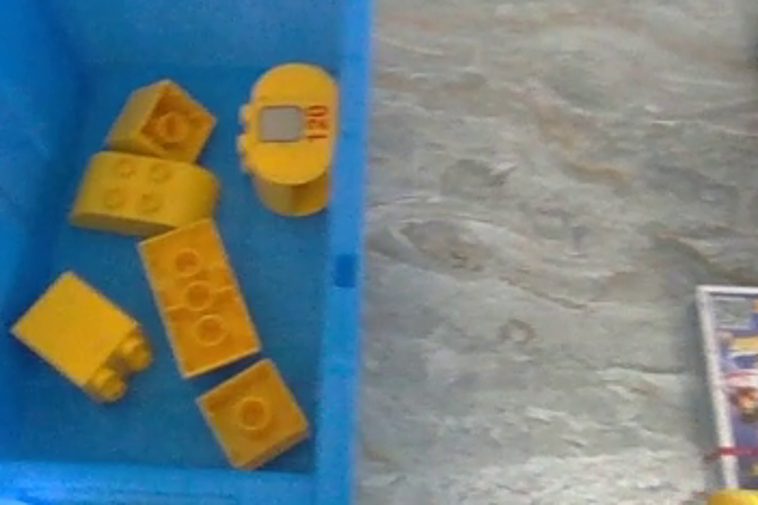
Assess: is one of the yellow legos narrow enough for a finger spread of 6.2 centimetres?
yes
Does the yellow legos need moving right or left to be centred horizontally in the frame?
right
